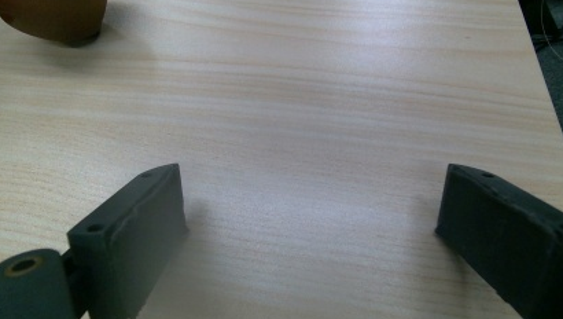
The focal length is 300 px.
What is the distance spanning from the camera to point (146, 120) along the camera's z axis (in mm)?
126

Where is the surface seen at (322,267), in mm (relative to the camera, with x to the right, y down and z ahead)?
(13, 36, 98)

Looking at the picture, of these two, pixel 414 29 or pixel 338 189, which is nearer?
pixel 338 189

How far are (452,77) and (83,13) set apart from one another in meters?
0.169

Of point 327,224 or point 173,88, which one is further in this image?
point 173,88

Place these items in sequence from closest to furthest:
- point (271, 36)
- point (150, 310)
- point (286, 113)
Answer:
point (150, 310) < point (286, 113) < point (271, 36)

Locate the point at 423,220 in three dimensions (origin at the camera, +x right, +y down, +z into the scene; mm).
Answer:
(51, 22, 105)

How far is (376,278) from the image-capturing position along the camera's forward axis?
9.6cm

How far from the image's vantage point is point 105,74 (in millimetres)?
138

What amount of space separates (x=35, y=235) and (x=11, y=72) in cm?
8.5

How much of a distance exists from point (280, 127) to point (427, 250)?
71 mm

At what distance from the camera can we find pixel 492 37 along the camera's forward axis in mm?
149

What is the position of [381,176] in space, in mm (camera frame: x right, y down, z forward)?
(38, 7, 113)

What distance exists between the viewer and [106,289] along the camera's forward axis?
2.29 inches

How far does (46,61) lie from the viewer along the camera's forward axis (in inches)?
5.58

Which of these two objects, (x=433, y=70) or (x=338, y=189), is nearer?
(x=338, y=189)

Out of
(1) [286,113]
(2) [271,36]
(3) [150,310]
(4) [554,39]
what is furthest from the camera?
(4) [554,39]

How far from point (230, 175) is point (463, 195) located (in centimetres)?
7.7

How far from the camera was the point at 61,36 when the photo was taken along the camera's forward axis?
13.8 centimetres

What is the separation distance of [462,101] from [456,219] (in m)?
0.070

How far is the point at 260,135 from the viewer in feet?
0.400

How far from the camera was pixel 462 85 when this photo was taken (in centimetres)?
13.4

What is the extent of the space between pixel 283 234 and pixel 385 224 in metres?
0.036
